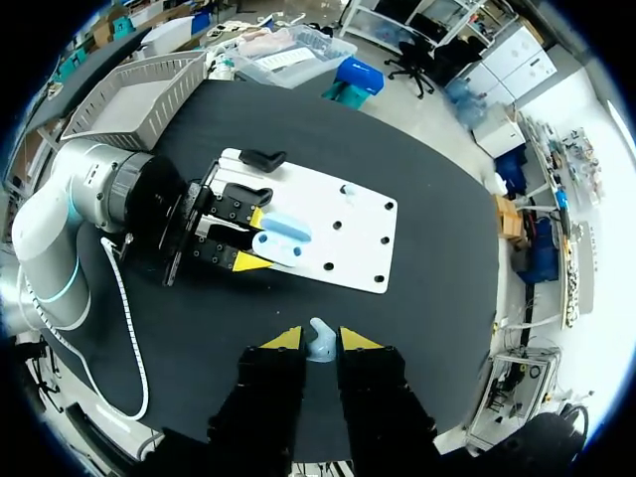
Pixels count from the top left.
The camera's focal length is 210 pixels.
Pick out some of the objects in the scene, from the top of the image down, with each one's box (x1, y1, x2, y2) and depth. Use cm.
- blue box: [336, 57, 384, 95]; 87.3 cm
- white board with holes: [212, 149, 398, 293]; 30.8 cm

